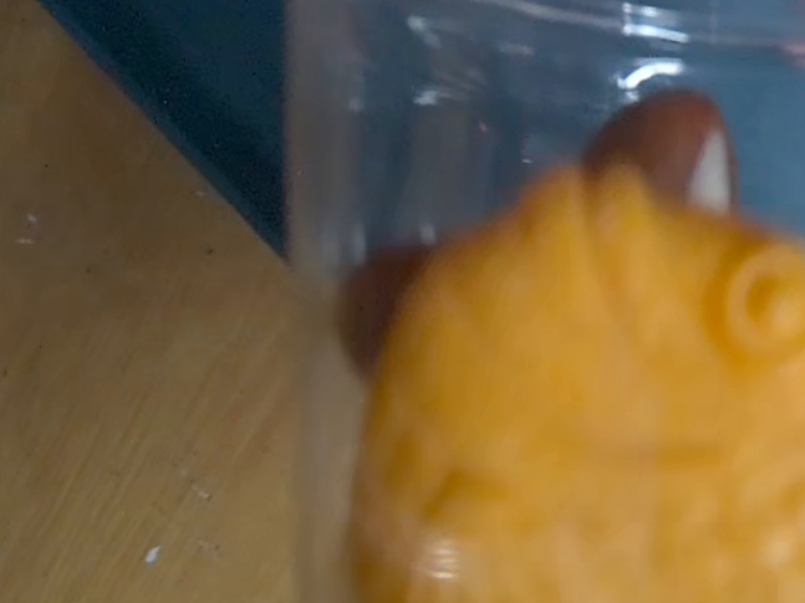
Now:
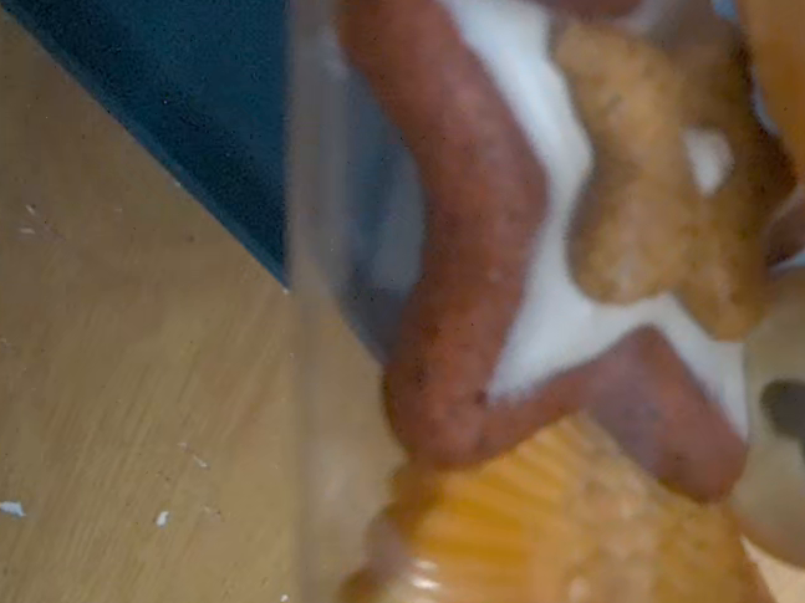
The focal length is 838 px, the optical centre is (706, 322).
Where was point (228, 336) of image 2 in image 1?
[244, 356]
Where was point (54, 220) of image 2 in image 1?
[59, 229]
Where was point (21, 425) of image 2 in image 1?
[0, 453]
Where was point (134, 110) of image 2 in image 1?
[165, 111]
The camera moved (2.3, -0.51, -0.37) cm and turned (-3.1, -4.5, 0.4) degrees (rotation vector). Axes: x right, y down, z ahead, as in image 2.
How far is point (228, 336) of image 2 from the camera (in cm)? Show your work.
Same point in image 1: (244, 356)
Lens distortion: small
With the camera's turn undone = (244, 356) rotated by (3.1, 4.5, -0.4) degrees = (327, 313)
Parallax in x = 327 - 228 = 99 px
Pixels from centre = 327 - 706 = -379 px
Depth = (focal length * move right - pixels from centre * move ahead) / parallax = (838 * 2.3 - (-379) * (-0.37)) / 99 = (1927.4 - 140.23) / 99 = 1787.17 / 99 = 18.1 cm
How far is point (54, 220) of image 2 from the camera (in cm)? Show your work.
Same point in image 1: (59, 229)
Lens distortion: small
With the camera's turn undone = (59, 229) rotated by (3.1, 4.5, -0.4) degrees = (153, 193)
Parallax in x = 153 - 54 = 99 px
Pixels from centre = 153 - 706 = -553 px
Depth = (focal length * move right - pixels from centre * move ahead) / parallax = (838 * 2.3 - (-553) * (-0.37)) / 99 = (1927.4 - 204.61) / 99 = 1722.79 / 99 = 17.4 cm
